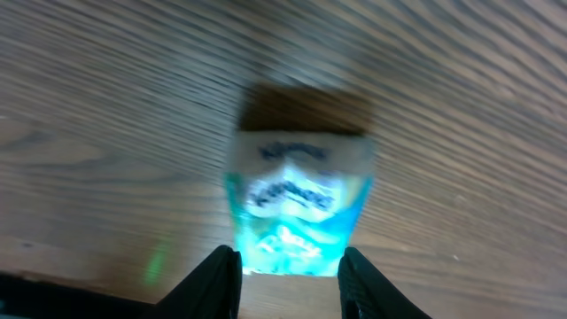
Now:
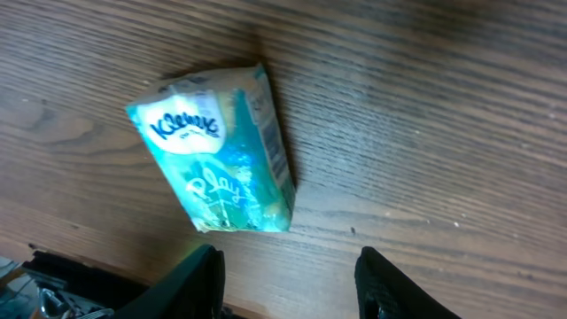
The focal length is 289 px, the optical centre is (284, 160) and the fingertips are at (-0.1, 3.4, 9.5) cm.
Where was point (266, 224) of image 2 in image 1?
[323, 272]
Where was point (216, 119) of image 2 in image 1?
[335, 198]
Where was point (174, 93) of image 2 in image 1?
[288, 165]
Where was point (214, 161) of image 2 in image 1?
[300, 225]
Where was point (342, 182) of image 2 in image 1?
[375, 225]
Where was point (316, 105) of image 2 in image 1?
[384, 168]
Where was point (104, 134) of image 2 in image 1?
[118, 164]
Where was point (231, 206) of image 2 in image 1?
[294, 258]
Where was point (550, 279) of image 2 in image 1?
[502, 291]
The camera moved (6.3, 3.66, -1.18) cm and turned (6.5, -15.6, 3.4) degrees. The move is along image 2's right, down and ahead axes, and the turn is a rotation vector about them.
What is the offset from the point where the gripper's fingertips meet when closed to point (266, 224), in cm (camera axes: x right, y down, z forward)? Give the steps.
Same point in image 1: (323, 272)
Lens distortion: small
With the camera's turn undone = (323, 272) rotated by (-6.5, 15.6, -3.4) degrees = (422, 318)
Shift in x = 422 - 266 = 156 px
Pixels from centre = 422 - 284 = 138 px
Depth = (focal length * move right - pixels from centre * move ahead) / shift = (289 * 6.3 - 138 * (-1.18)) / 156 = (1820.7 - (-162.84)) / 156 = 1983.54 / 156 = 12.7 cm
Right of the camera = (x - centre x) * depth / focal length = (266 - 284) * 12.7 / 289 = -0.8 cm
Down from the camera = (y - centre y) * depth / focal length = (224 - 160) * 12.7 / 289 = 2.8 cm
From the fingertips = (right, down, depth) - fingertips = (-0.8, 2.8, 12.7) - (-0.1, 3.4, 9.5) = (-0.7, -0.6, 3.2) cm
Is that point where the fingertips would close? no
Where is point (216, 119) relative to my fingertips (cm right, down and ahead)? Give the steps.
Same point in image 1: (335, 198)
Lens distortion: small
With the camera's turn undone = (335, 198) rotated by (-6.5, 15.6, -3.4) degrees = (428, 231)
Shift in x = 428 - 216 = 212 px
Pixels from centre = 428 - 284 = 144 px
Depth = (focal length * move right - pixels from centre * move ahead) / shift = (289 * 6.3 - 144 * (-1.18)) / 212 = (1820.7 - (-169.92)) / 212 = 1990.62 / 212 = 9.4 cm
Right of the camera = (x - centre x) * depth / focal length = (216 - 284) * 9.4 / 289 = -2.2 cm
Down from the camera = (y - centre y) * depth / focal length = (119 - 160) * 9.4 / 289 = -1.3 cm
From the fingertips = (right, down, depth) - fingertips = (-2.2, -1.3, 9.4) - (-0.1, 3.4, 9.5) = (-2.1, -4.7, -0.1) cm
Is that point where the fingertips would close? no
